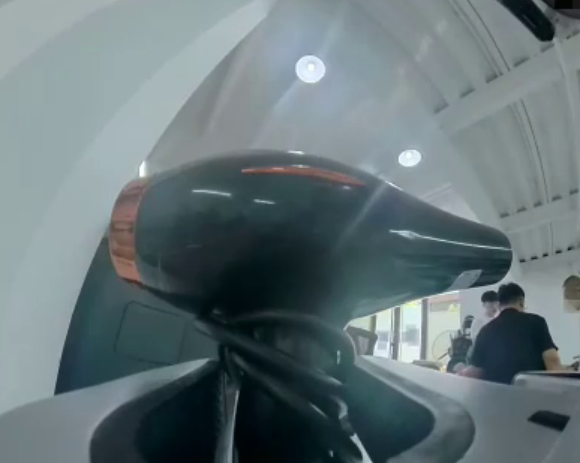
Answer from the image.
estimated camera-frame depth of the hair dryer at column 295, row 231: 9 centimeters.
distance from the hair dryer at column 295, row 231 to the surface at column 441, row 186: 652 centimeters.
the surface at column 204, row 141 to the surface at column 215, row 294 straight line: 673 centimeters.
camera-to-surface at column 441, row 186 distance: 517 centimeters.
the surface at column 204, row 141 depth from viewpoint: 588 centimeters.
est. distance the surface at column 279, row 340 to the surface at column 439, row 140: 202 centimeters.
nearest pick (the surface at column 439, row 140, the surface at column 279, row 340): The surface at column 279, row 340.
